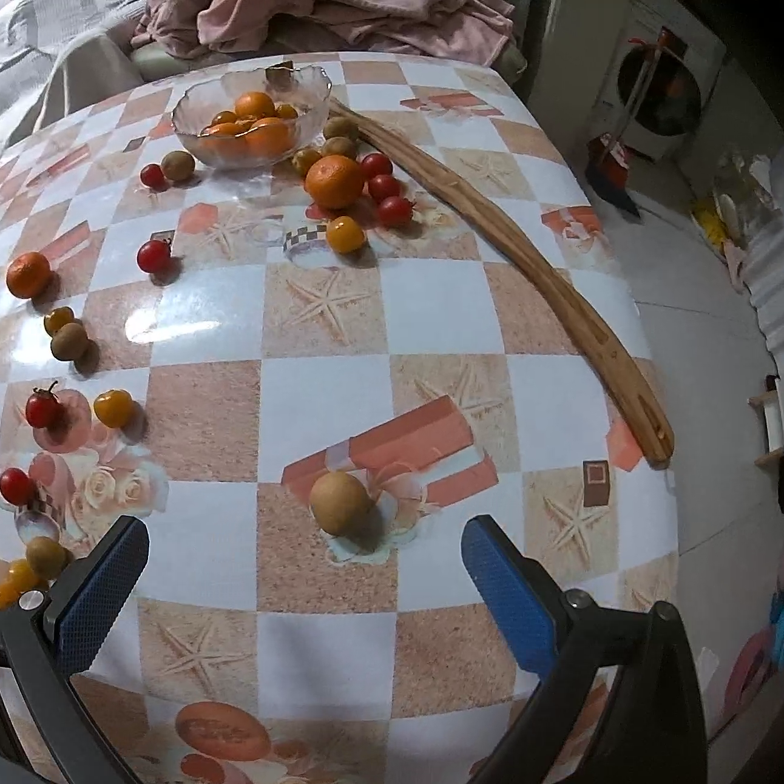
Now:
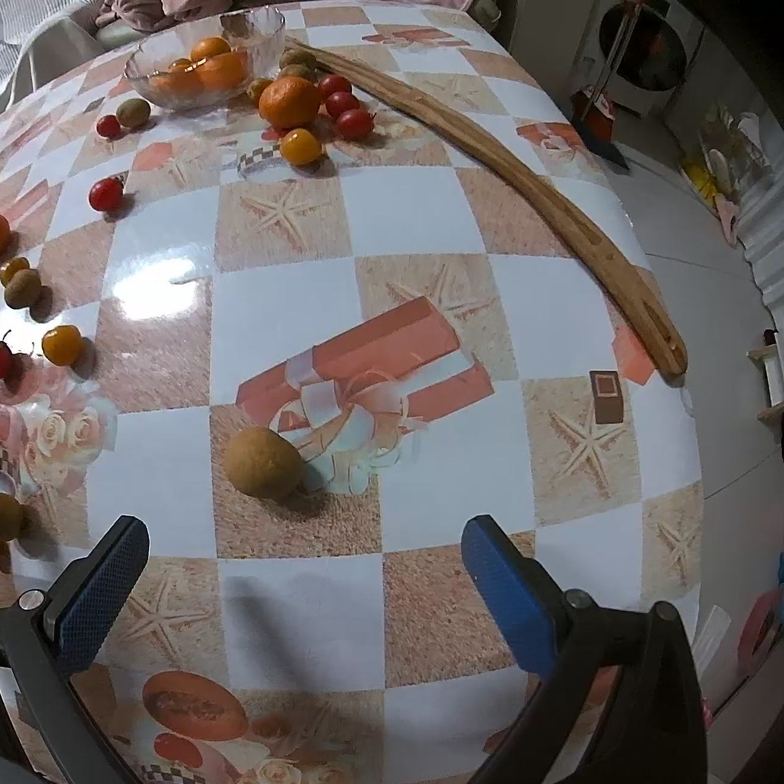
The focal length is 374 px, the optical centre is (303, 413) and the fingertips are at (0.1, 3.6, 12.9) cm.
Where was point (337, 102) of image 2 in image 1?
[379, 186]
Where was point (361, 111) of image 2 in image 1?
[402, 199]
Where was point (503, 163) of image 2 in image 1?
[527, 260]
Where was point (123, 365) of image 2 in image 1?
[174, 435]
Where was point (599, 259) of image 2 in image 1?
[604, 358]
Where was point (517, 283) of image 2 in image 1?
[529, 382]
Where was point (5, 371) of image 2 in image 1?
[50, 421]
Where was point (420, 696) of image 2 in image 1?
[419, 726]
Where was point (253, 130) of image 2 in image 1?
[298, 205]
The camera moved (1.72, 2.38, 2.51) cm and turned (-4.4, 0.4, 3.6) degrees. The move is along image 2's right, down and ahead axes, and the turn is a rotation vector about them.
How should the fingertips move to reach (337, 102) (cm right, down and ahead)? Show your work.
Same point in image 1: (379, 186)
Lens distortion: too large to triangulate
Estimated depth: about 16.3 cm
Right of the camera: about 2.0 cm
Down from the camera: about -18.3 cm
From the fingertips = (right, down, depth) - fingertips = (2.0, -18.3, 16.3) - (0.1, 3.6, 12.9) = (1.9, -21.9, 3.4) cm
Is that point where the fingertips would close? no
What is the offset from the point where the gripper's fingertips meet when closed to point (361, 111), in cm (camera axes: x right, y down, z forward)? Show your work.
Same point in image 1: (402, 199)
Lens distortion: too large to triangulate
Estimated depth: about 15.9 cm
Right of the camera: about 3.3 cm
Down from the camera: about -17.1 cm
From the fingertips = (right, down, depth) - fingertips = (3.3, -17.1, 15.9) - (0.1, 3.6, 12.9) = (3.2, -20.7, 3.0) cm
Is that point where the fingertips would close? no
